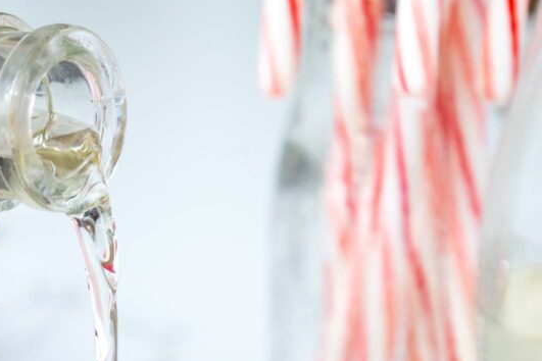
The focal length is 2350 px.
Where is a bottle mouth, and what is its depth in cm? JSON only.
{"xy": [66, 117], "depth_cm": 44.0}
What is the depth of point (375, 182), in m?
0.57
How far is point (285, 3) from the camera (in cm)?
55.8
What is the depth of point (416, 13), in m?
0.54
